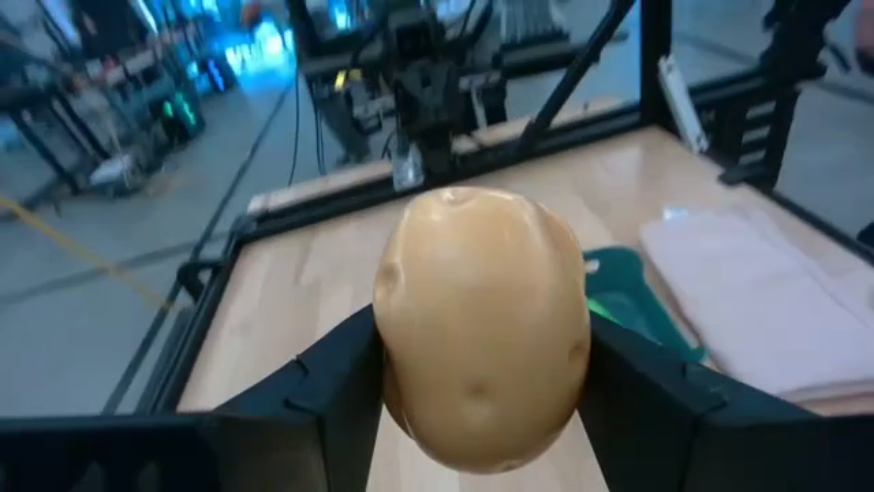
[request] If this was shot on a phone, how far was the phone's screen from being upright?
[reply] 35°.
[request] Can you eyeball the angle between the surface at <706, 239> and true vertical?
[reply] 87°.
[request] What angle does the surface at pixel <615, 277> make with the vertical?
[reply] 15°.
